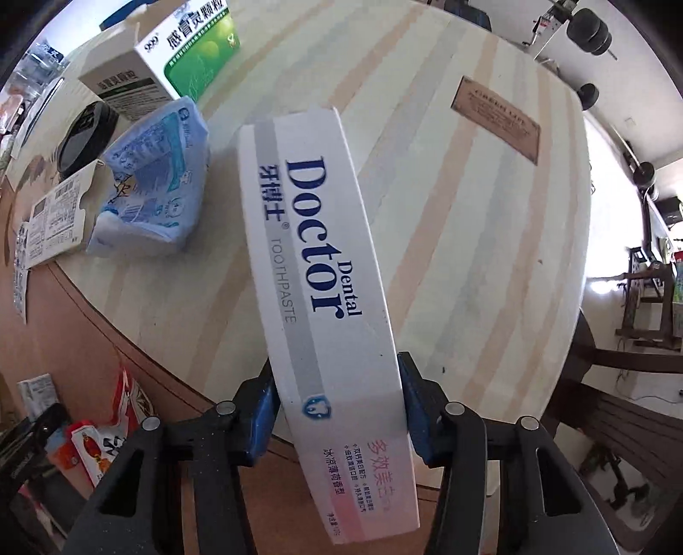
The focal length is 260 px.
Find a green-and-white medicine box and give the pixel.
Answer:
[171,56]

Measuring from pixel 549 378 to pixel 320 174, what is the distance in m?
0.194

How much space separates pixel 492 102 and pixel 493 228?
0.114 metres

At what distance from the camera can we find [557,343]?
0.133 m

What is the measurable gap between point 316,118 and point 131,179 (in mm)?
132

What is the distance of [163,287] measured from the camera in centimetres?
13.3

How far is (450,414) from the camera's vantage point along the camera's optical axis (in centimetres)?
6.9

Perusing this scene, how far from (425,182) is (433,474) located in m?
0.180

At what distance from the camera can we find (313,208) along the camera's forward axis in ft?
0.305

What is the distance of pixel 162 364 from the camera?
0.132m

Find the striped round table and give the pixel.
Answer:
(470, 214)

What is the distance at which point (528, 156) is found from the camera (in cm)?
13.9

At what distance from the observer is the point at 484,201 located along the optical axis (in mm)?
136

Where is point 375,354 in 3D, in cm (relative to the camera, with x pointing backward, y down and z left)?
(-9.5, 2.5, -1.4)

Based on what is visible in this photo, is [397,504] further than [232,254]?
No

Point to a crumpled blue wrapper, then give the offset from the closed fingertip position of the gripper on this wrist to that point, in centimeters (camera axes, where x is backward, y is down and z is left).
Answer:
(150, 184), offset (0.6, -10.1, 11.6)

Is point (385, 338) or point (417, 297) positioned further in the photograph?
point (417, 297)

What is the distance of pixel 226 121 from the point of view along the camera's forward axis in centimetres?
13.6

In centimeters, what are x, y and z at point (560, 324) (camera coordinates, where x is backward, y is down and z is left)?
(-13.4, 2.5, -15.8)
